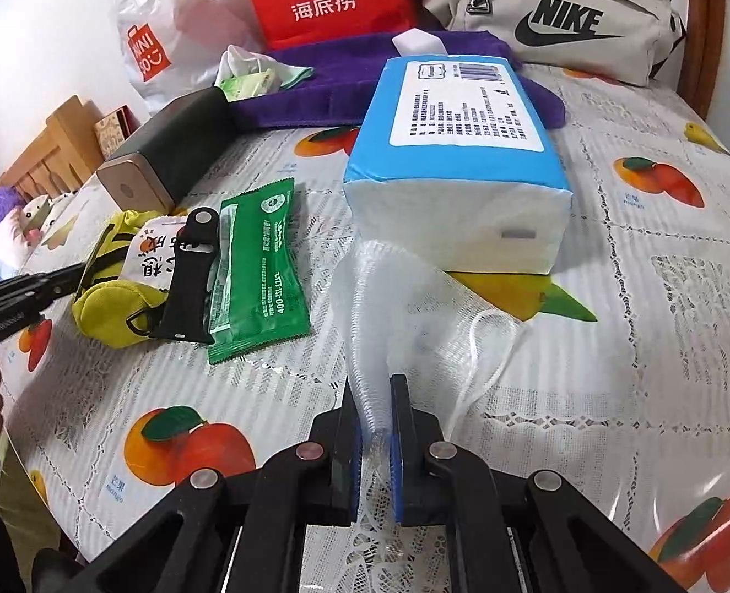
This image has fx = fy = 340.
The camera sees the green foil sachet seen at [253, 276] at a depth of 0.169 meters.
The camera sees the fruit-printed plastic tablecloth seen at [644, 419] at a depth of 0.096 meters.
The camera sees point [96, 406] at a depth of 0.151 meters.
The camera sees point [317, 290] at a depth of 0.166 meters.
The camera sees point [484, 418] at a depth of 0.115 meters.
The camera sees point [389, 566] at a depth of 0.089 meters.
